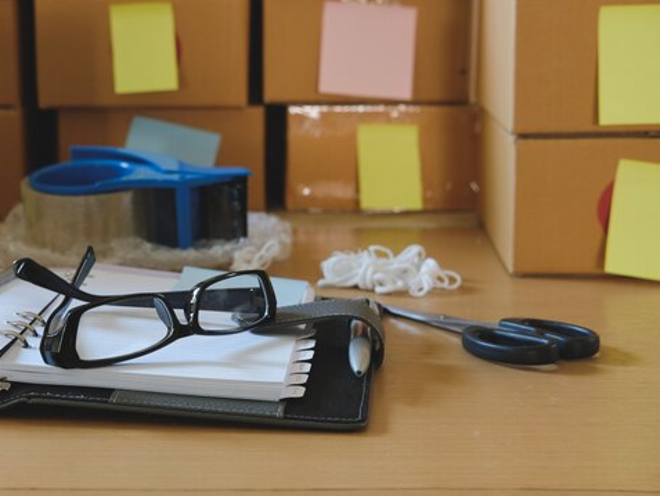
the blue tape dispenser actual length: 0.168 m
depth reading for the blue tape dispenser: 1.294 m
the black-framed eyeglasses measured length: 0.142 m
